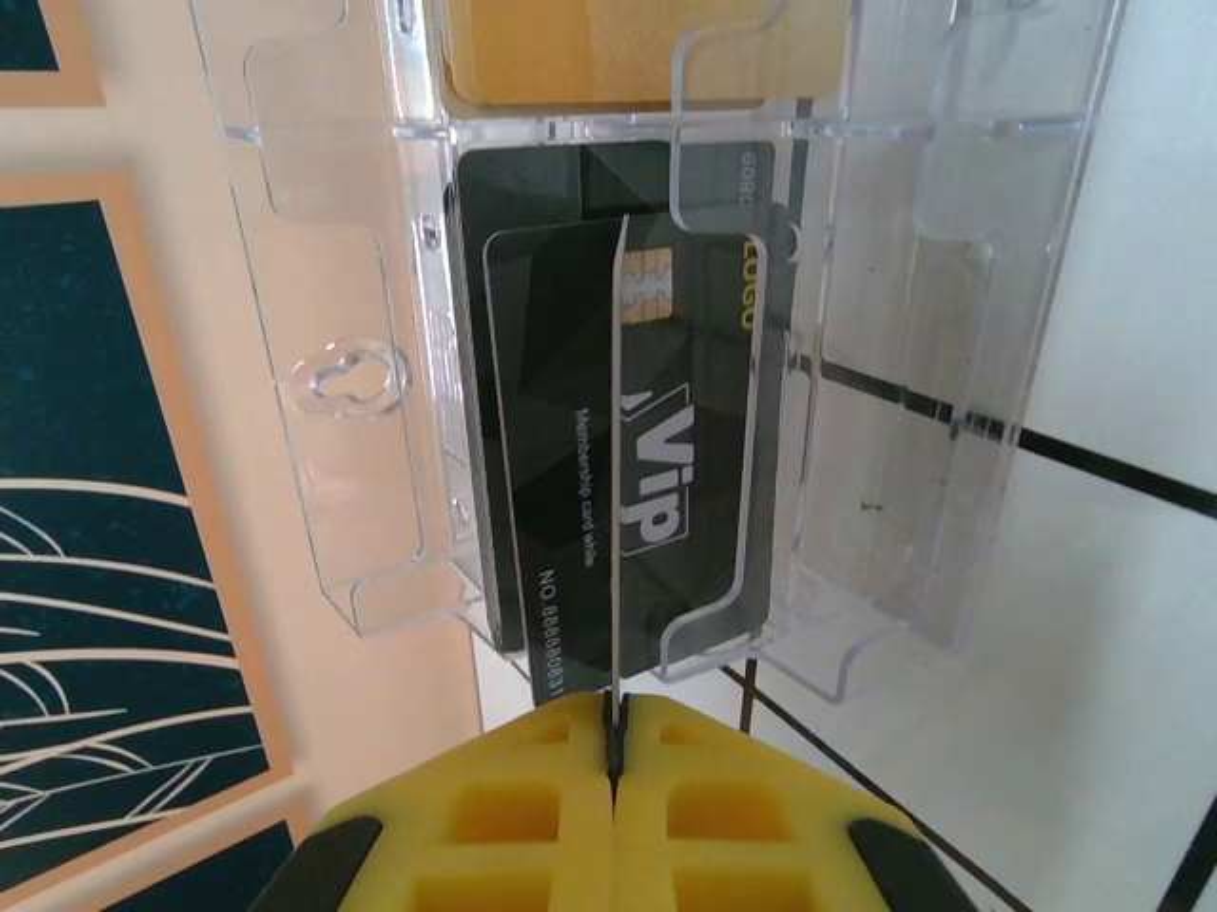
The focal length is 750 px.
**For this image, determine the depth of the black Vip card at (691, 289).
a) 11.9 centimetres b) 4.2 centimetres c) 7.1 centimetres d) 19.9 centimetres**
a) 11.9 centimetres

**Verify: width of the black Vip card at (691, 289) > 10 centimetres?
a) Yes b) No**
b) No

